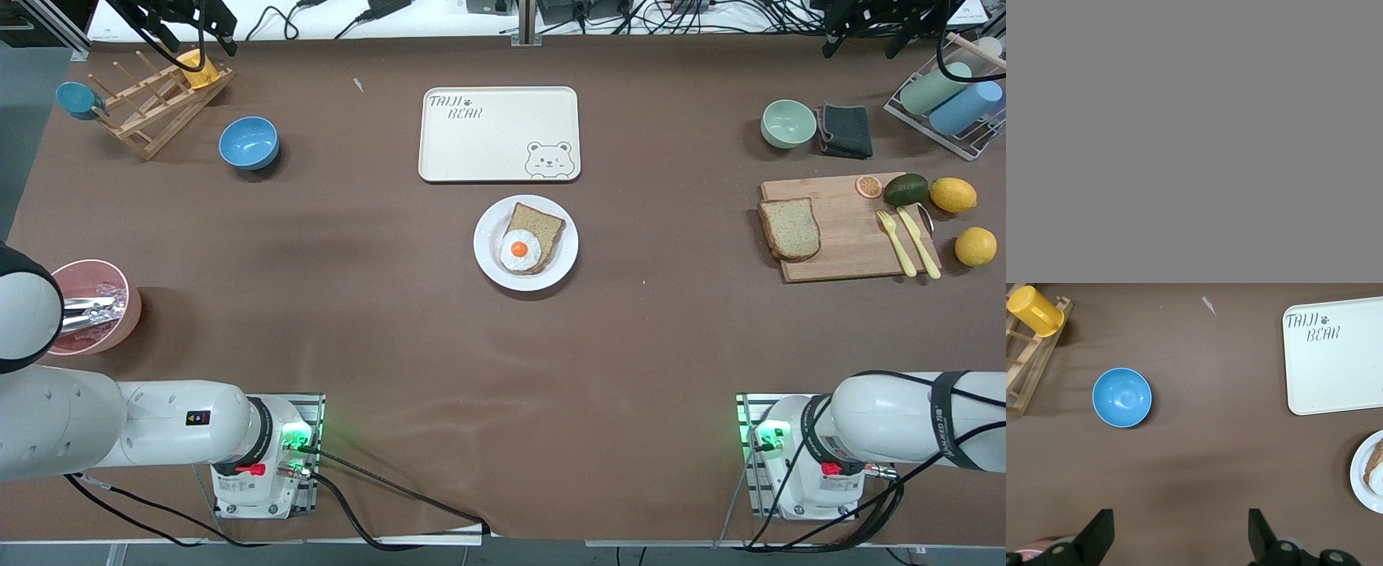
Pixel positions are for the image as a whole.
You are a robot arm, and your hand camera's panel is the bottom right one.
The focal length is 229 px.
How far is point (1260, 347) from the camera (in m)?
0.560
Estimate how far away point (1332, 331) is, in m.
0.556
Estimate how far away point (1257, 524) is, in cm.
12.6
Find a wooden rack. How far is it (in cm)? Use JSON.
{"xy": [1031, 362], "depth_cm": 54.7}
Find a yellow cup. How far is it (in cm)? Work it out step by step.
Position in the image: (1033, 309)
Edges: (1025, 324), (1046, 299)
Apparent size = sqrt((1046 - 1025)^2 + (324 - 299)^2) = 33 px
True size: about 6.6 cm
Depth = focal length * true size / apparent size = 229 * 6.6 / 33 = 45.8 cm
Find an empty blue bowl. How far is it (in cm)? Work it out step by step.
Position in the image: (1122, 397)
Edges: (1092, 397), (1151, 397)
Apparent size = 1151 - 1092 = 59 px
True size: about 13.3 cm
Depth = focal length * true size / apparent size = 229 * 13.3 / 59 = 51.6 cm
